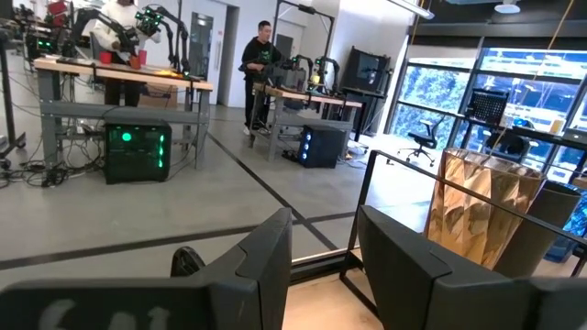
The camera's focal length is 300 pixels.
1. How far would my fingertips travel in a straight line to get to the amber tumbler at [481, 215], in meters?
Approx. 0.212 m
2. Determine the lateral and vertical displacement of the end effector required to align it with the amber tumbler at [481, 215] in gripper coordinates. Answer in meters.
0.151 m right, 0.071 m down
